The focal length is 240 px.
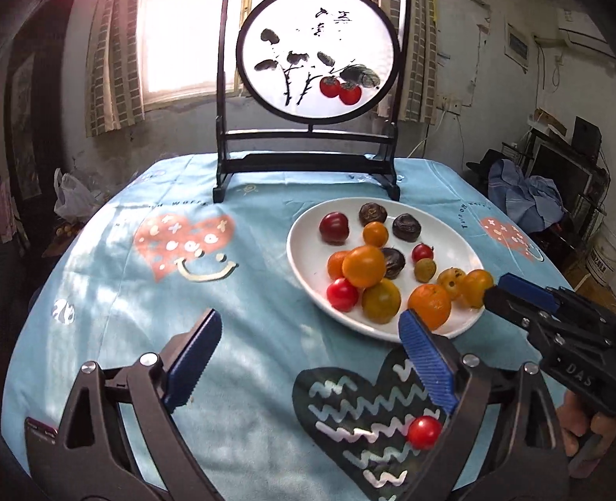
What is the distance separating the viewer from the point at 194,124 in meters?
0.887

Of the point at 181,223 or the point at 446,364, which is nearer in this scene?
the point at 446,364

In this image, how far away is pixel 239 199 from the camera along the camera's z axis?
397 mm

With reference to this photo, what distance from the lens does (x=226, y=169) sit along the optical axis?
429 mm

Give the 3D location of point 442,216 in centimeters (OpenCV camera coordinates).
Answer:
(25.3, -6.4, 40.0)

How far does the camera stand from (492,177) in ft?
2.862

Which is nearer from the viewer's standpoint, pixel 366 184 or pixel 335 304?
pixel 335 304

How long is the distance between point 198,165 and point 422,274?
547 mm

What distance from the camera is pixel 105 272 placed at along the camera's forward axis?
9.15 inches

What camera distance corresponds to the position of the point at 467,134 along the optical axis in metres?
1.019

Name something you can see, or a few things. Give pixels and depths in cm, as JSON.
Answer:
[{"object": "black-framed round painted screen", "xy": [317, 62], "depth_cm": 33.6}, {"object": "mandarin", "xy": [429, 305], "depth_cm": 20.1}, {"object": "white plate", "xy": [309, 266], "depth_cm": 27.5}]

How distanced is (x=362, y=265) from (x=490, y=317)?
0.196 meters

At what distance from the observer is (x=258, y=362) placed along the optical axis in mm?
189

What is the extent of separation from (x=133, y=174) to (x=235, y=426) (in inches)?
50.32

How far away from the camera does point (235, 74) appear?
0.779 meters

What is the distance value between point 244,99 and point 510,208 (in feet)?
4.126

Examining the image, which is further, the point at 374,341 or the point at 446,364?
the point at 374,341

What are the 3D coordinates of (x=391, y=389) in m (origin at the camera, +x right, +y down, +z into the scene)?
(0.073, 0.121, 0.175)
